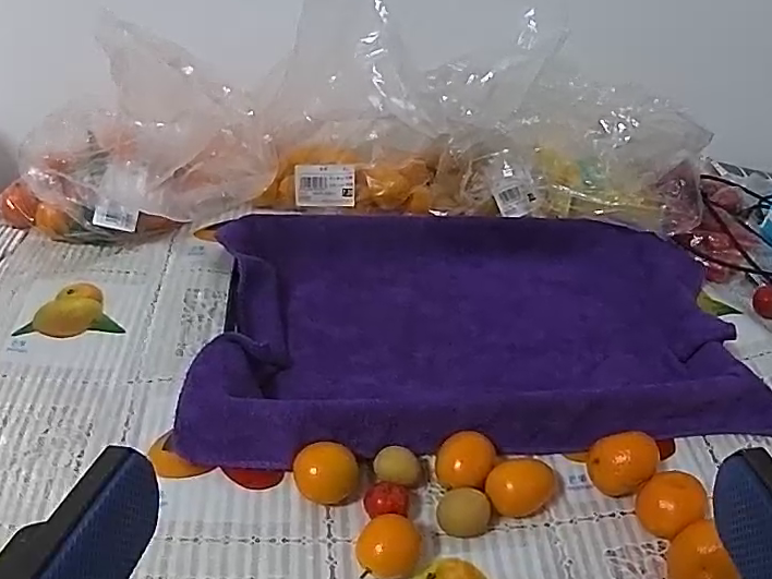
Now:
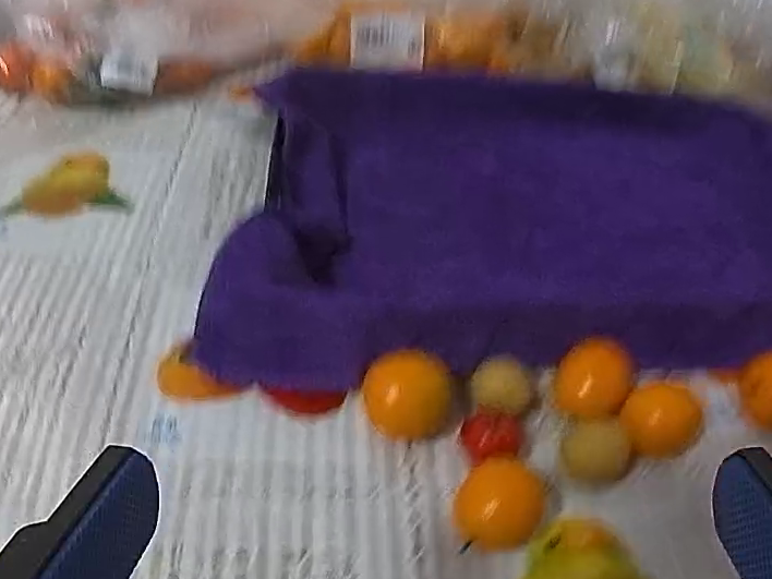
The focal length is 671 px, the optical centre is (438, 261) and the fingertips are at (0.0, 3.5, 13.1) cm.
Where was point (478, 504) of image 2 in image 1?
[370, 546]
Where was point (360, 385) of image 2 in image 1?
[292, 466]
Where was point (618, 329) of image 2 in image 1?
[485, 423]
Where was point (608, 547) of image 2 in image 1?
out of view
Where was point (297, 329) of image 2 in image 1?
[248, 429]
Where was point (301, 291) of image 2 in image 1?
[251, 400]
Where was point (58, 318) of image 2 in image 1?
[70, 416]
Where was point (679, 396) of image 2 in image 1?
[536, 470]
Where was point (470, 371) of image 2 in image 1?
[373, 455]
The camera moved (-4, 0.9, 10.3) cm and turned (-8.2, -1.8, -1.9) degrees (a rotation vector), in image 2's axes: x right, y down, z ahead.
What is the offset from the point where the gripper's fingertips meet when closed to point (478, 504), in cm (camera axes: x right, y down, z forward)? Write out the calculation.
In image 1: (370, 546)
Lens distortion: too large to triangulate
Depth by eye ≈ 21.7 cm
Right of the camera ≈ 1.3 cm
Down from the camera ≈ 8.2 cm
Offset = (right, down, depth) - fingertips = (1.3, 8.2, 21.7) - (0.0, 3.5, 13.1) = (1.3, 4.7, 8.6) cm
Between the fingers? no
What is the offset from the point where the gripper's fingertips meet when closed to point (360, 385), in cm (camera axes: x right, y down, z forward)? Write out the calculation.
In image 1: (292, 466)
Lens distortion: too large to triangulate
Depth by eye ≈ 27.0 cm
Right of the camera = (x - centre x) × depth / focal length = (360 - 438) × 27.0 / 671 = -3.1 cm
Down from the camera = (y - centre y) × depth / focal length = (385 - 261) × 27.0 / 671 = 5.0 cm
Offset = (right, down, depth) - fingertips = (-3.1, 5.0, 27.0) - (0.0, 3.5, 13.1) = (-3.1, 1.5, 13.9) cm
Between the fingers? no
